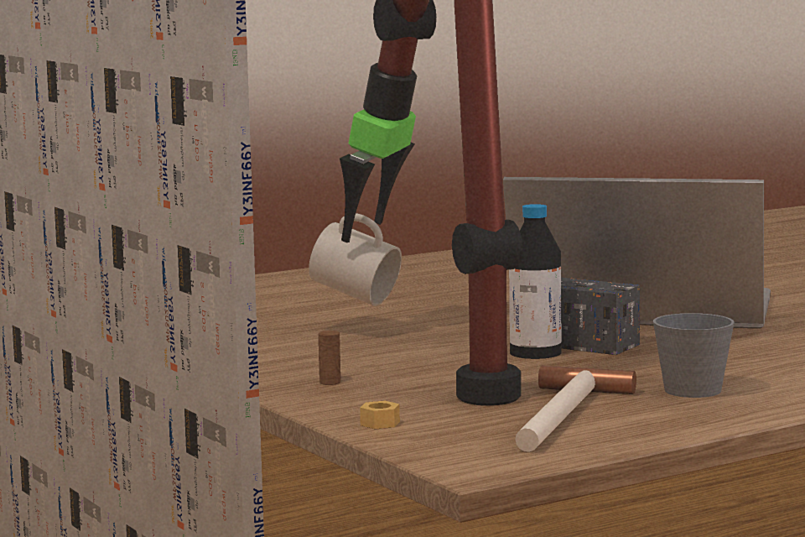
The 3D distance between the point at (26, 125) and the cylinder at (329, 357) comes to 0.46 m.
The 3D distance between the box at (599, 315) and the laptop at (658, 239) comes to 0.17 m.
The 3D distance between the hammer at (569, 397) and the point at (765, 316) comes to 0.57 m.
